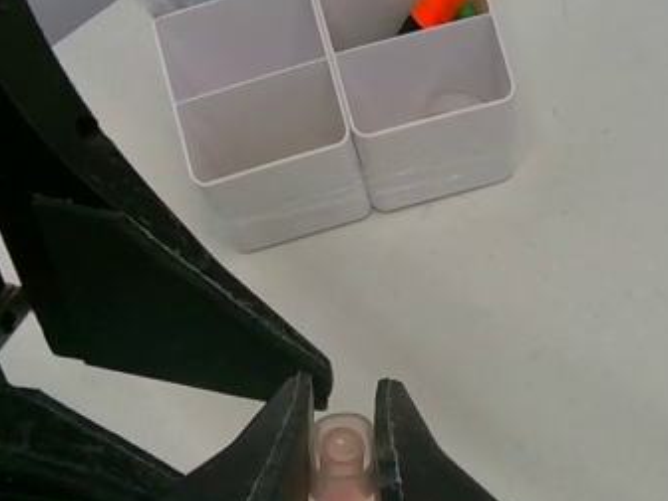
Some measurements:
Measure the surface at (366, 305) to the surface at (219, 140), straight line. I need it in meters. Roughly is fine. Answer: about 0.13 m
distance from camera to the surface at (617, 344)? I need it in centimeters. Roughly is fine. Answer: about 41 cm
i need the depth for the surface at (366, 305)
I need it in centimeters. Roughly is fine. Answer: about 46 cm
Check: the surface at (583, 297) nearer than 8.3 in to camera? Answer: no
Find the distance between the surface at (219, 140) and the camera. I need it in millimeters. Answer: about 481 mm
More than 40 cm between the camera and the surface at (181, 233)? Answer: no
